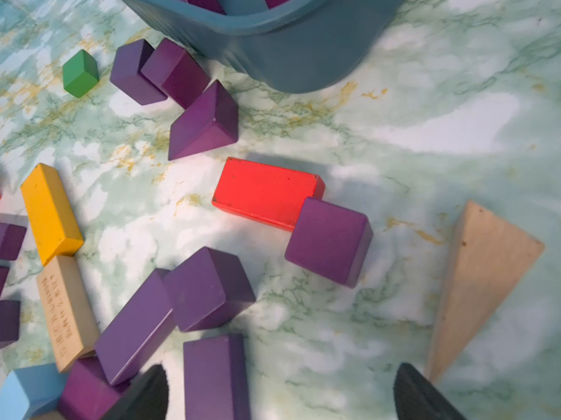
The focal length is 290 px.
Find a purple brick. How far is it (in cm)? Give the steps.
Pixel: (332, 234)
Edges: (318, 274), (341, 207)
Size in the image = √((341 − 318)² + (274 − 207)²) = 71 px
Physical size ≈ 2.9 cm
Depth = focal length × physical size ÷ size in the image = 290 × 2.9 ÷ 71 = 11.8 cm
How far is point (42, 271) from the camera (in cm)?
21.0
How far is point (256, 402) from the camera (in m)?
0.144
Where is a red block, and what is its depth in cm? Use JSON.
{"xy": [261, 193], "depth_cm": 15.8}
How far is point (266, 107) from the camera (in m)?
0.190
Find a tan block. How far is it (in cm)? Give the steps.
Pixel: (70, 315)
Edges: (55, 256), (80, 357)
Size in the image = √((80 − 55)² + (357 − 256)²) = 104 px
Physical size ≈ 7.3 cm
Depth = focal length × physical size ÷ size in the image = 290 × 7.3 ÷ 104 = 20.4 cm
